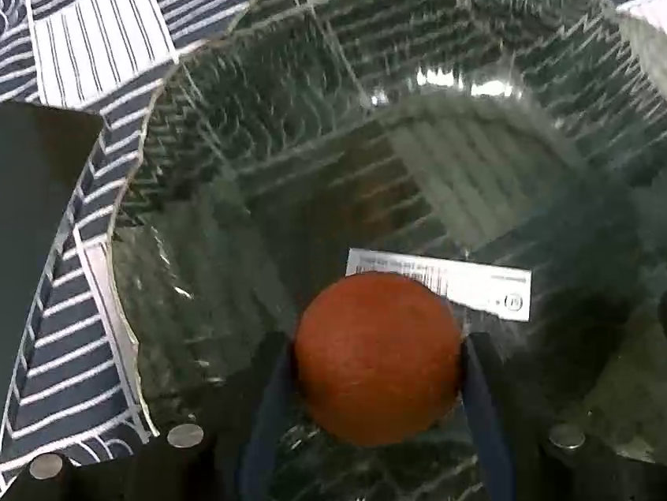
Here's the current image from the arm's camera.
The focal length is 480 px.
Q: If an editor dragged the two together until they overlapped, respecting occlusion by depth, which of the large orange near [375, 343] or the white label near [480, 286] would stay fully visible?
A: The large orange
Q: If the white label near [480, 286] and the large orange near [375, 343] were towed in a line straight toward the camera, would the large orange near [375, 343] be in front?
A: Yes
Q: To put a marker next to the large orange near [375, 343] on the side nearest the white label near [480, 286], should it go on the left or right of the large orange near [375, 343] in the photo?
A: Right
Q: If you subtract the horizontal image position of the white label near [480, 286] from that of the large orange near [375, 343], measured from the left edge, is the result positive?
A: No
